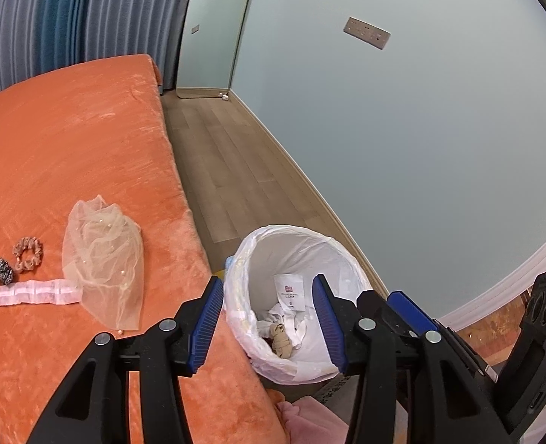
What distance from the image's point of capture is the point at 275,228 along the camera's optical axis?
1.303ft

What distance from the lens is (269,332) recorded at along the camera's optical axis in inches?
18.84

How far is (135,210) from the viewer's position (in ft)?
1.183

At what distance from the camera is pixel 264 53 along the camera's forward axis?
132.7cm

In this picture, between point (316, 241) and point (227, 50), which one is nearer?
point (316, 241)

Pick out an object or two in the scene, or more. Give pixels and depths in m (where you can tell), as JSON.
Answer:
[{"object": "white-lined bin", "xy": [325, 242], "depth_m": 0.425}, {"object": "quilted strip", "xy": [37, 293]}, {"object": "beige knot", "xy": [281, 341], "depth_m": 0.449}]

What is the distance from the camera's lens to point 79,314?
0.734 ft

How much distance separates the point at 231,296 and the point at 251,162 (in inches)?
45.26

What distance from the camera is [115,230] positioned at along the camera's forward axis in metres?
0.274

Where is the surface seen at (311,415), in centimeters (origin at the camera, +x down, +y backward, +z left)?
(35.8, -31.5, -7.4)

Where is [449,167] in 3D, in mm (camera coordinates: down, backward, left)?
(-194, -642, -635)

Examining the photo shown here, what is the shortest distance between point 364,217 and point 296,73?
2.927 ft

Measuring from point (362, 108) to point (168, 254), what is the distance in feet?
3.148

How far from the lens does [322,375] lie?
27.1 cm

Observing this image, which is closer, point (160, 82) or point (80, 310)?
point (80, 310)

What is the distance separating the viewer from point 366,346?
70 millimetres

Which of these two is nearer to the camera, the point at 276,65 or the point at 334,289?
the point at 334,289

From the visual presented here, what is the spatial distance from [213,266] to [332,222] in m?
0.648
